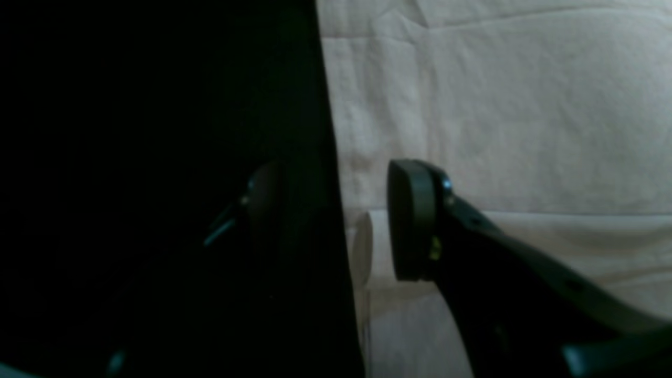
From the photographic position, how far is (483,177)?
17.3 cm

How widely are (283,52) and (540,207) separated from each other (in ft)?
0.601

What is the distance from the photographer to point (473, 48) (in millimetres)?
176

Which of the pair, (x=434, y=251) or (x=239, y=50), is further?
(x=239, y=50)

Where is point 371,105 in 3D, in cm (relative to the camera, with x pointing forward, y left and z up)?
(17.4, -1.8, 5.3)

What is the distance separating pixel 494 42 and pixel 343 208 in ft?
0.460

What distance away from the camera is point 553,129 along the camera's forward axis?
175 millimetres

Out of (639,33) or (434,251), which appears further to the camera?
(639,33)

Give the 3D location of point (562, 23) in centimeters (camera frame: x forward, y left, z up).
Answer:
(17.8, -14.0, 10.7)

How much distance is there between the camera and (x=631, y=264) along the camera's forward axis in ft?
0.559

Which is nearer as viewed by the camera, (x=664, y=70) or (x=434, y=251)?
(x=434, y=251)

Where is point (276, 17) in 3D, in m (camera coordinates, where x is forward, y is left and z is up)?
(0.175, 0.040, 0.108)

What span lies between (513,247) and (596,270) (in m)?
0.154

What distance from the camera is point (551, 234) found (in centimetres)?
17.1

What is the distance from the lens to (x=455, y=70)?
17.6cm

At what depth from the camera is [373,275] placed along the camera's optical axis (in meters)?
0.167

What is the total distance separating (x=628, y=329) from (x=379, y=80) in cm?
16.0

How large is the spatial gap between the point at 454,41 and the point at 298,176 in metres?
0.128

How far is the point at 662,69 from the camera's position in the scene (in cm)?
17.8

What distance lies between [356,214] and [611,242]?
0.512 ft

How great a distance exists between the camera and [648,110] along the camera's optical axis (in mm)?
176
